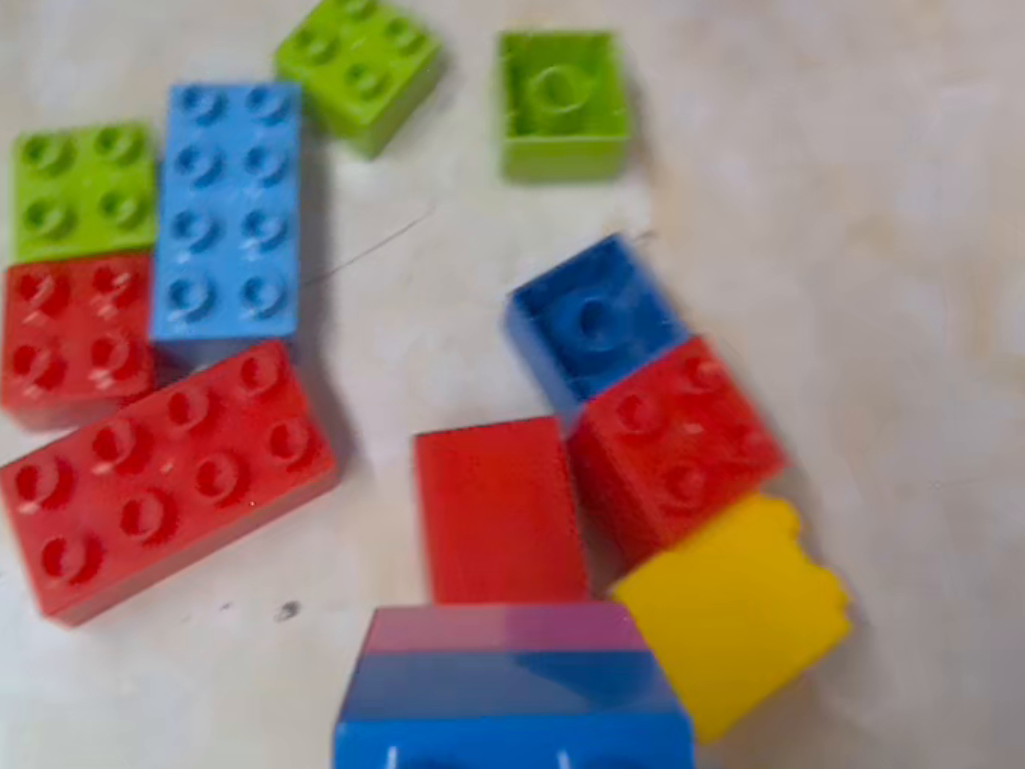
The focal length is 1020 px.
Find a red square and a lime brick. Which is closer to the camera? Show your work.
Red square: pixel (498, 490), depth ≈ 21.0 cm
Lime brick: pixel (366, 59), depth ≈ 25.5 cm
Compare the depths: 21.0 < 25.5
Closer to the camera: red square
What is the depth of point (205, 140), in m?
0.246
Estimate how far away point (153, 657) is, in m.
0.219
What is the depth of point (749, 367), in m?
0.260
